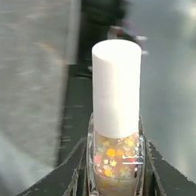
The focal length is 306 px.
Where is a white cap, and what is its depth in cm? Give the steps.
Location: (116, 89)
Opposite edges: (116, 39), (116, 137)
Span in pixels = 137 − 39 = 98 px
True span ≈ 3.4 cm
Depth = focal length × true span ÷ span in pixels = 306 × 3.4 ÷ 98 = 10.6 cm
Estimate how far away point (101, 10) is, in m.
0.505
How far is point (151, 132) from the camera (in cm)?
53.9
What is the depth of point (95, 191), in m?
0.110
